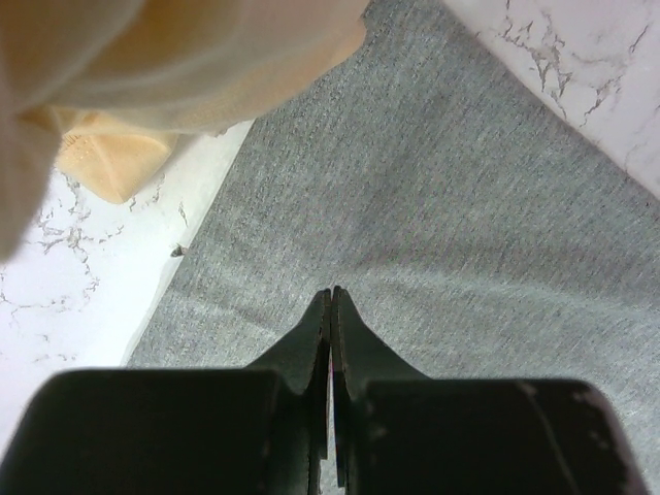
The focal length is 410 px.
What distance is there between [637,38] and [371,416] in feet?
0.51

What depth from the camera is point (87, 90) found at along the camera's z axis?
100 millimetres

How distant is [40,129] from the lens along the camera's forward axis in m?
0.10

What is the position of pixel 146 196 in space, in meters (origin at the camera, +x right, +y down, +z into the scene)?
(-0.077, -0.021, 0.163)

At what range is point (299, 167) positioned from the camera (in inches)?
5.99

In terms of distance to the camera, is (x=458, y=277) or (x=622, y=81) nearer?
(x=622, y=81)

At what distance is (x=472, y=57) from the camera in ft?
0.43

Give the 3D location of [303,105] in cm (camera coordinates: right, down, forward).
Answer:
(-1.1, -5.1, 14.3)

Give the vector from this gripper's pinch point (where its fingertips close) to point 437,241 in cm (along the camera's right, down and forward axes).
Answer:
(4.2, -2.1, 1.0)

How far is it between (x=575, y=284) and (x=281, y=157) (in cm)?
12.7

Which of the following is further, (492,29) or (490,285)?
(490,285)

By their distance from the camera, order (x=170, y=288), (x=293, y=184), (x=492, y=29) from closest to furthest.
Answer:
(x=492, y=29), (x=293, y=184), (x=170, y=288)

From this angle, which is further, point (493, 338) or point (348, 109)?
point (493, 338)

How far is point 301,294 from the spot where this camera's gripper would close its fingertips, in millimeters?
28

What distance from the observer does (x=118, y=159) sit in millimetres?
136

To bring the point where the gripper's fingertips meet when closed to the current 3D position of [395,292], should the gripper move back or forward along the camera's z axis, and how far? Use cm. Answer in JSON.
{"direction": "forward", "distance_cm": 2.0}

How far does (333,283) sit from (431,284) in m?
0.04

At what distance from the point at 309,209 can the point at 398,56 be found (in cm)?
6.3

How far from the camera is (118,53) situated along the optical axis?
0.10 metres

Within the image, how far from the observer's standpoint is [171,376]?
0.03 meters

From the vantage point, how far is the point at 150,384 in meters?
0.03

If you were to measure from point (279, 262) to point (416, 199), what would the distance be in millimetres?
61

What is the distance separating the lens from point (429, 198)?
0.15 metres

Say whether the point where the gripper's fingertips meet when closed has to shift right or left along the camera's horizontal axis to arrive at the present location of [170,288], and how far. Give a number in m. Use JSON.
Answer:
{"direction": "left", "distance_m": 0.072}

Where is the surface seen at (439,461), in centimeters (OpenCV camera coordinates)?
(0.8, 1.6, 3.0)

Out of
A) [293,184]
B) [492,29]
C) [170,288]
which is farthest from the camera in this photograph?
[170,288]
